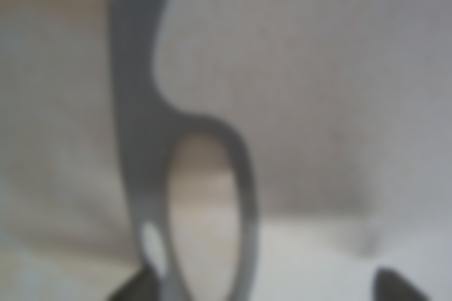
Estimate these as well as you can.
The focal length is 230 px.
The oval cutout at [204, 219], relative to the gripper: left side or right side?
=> left
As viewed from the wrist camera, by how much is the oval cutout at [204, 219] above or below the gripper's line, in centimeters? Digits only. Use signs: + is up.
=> 2.6
